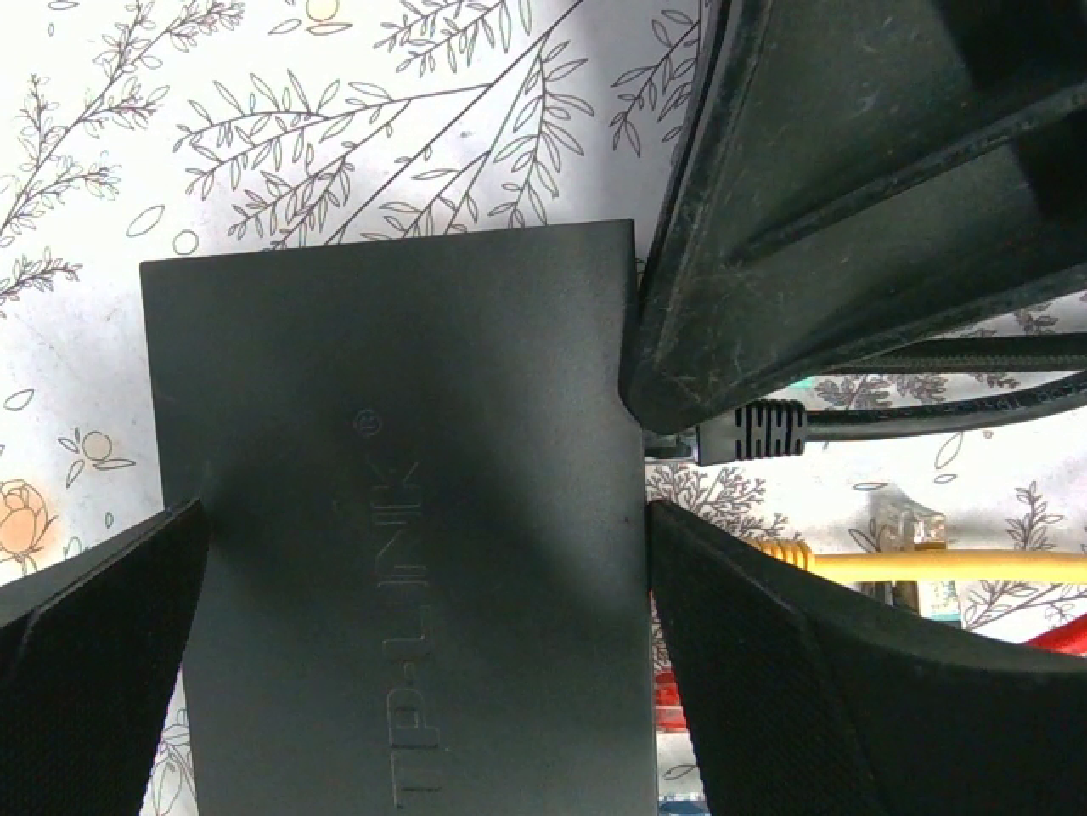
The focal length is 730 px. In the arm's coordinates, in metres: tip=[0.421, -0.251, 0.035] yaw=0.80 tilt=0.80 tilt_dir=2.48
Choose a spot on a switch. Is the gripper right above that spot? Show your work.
Switch: at (394, 390)
Spot straight below the gripper: (427, 507)
Error right in the image ≈ -0.006 m
Error up in the image ≈ 0.025 m
Image right, in the arm's axes = (cos(yaw), sin(yaw)) = (cos(0.80), sin(0.80)) = (0.697, 0.717)
Image up, in the arm's axes = (-sin(yaw), cos(yaw)) = (-0.717, 0.697)
Move = error right * image right + error up * image up = -0.006 * (0.697, 0.717) + 0.025 * (-0.717, 0.697) = (-0.022, 0.013) m
Goal = tip + move = (0.421, -0.251) + (-0.022, 0.013) = (0.399, -0.238) m
Length of the move = sqrt((-0.022)^2 + 0.013^2) = 0.026 m
Lined up (within 0.02 m)? 0.026 >= 0.02, so no
